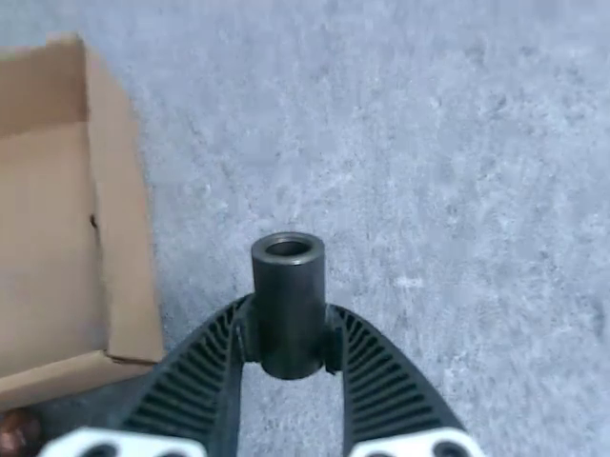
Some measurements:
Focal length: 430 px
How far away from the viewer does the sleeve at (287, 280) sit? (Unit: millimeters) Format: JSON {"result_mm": 108}
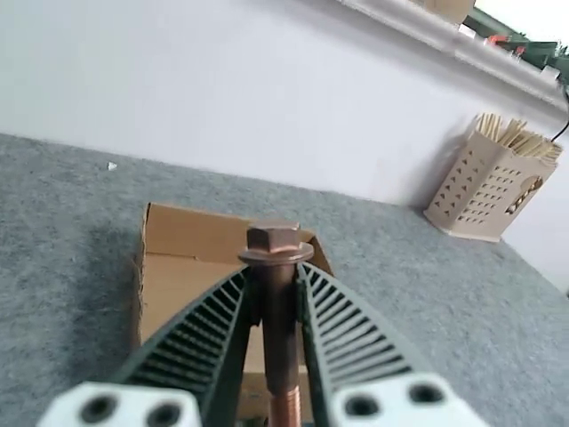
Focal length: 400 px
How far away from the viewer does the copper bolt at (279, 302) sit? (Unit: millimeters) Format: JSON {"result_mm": 111}
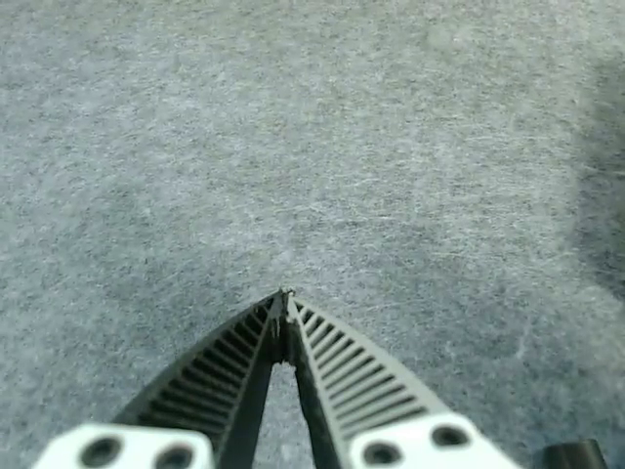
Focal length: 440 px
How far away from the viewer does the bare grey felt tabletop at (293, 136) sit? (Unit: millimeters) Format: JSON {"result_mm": 262}
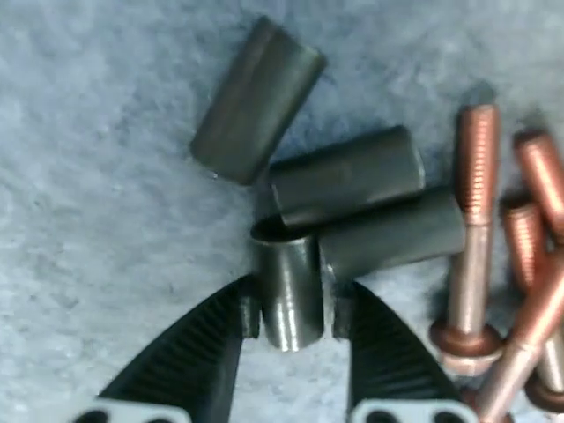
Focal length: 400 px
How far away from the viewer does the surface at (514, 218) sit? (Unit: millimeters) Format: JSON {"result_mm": 101}
